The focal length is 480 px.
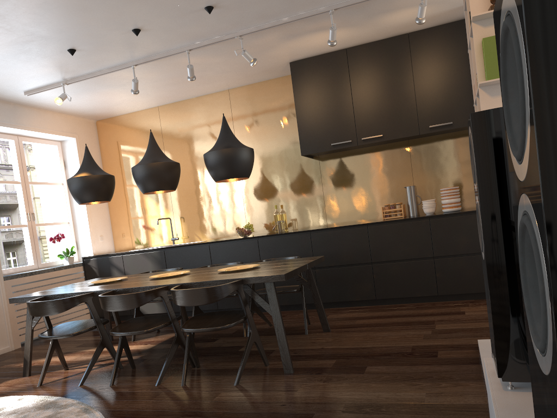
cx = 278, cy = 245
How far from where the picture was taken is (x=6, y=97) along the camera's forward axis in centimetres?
537

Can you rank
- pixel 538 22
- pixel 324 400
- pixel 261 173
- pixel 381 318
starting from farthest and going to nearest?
1. pixel 261 173
2. pixel 381 318
3. pixel 324 400
4. pixel 538 22

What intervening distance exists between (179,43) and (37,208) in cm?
5828

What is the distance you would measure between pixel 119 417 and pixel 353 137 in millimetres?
3691

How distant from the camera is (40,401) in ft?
10.9

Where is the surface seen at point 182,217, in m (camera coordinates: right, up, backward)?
(-1.32, 0.38, -6.60)

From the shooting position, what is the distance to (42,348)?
17.0 feet

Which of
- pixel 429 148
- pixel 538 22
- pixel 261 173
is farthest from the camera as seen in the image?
pixel 261 173

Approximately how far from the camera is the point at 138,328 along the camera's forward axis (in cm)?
351

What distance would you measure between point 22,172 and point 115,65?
2.08 metres

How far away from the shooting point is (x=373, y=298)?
16.8 feet

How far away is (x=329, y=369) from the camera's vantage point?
3241 mm

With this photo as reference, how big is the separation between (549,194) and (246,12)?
4006mm

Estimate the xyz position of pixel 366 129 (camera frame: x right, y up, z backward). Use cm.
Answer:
(95, 125, -520)

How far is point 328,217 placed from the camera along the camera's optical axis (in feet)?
19.4

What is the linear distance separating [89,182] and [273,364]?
2.25 metres

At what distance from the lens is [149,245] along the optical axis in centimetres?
683

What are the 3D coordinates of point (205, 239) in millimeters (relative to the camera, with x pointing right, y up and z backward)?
(-991, 74, -6519)

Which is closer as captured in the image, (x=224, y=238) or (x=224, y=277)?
(x=224, y=277)

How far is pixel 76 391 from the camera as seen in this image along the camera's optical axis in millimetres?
3487

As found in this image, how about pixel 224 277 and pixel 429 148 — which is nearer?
pixel 224 277

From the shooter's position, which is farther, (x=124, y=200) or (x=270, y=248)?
(x=124, y=200)

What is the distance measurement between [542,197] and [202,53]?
4.78m
